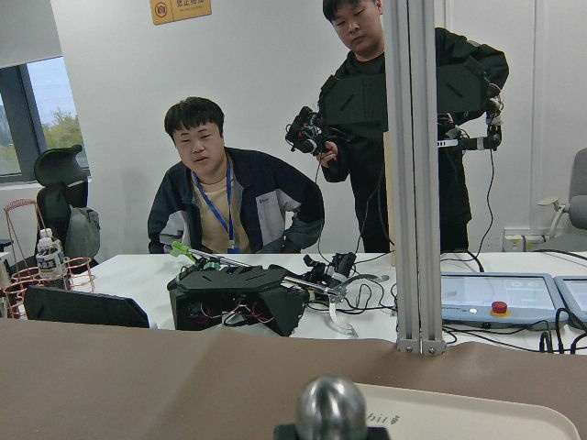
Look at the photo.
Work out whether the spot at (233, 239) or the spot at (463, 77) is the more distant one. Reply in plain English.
The spot at (233, 239) is farther.
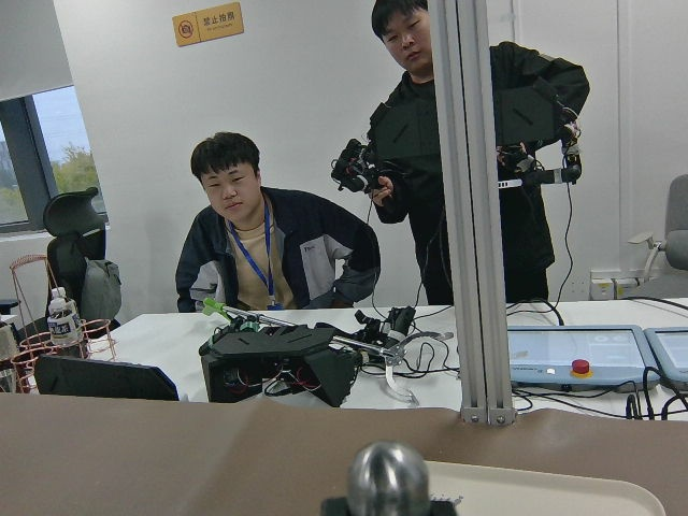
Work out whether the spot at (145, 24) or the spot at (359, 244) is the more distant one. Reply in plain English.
The spot at (145, 24) is farther.
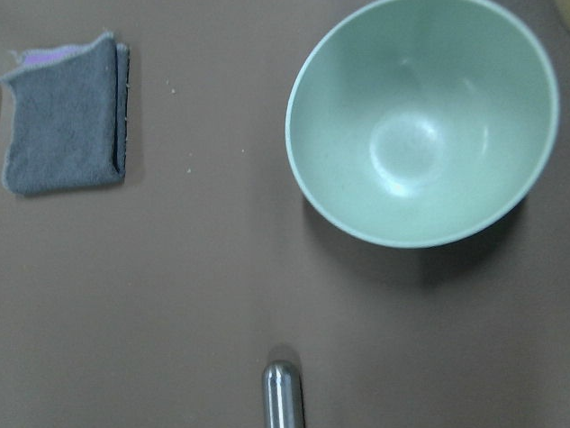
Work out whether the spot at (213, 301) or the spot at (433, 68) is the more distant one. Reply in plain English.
The spot at (213, 301) is farther.
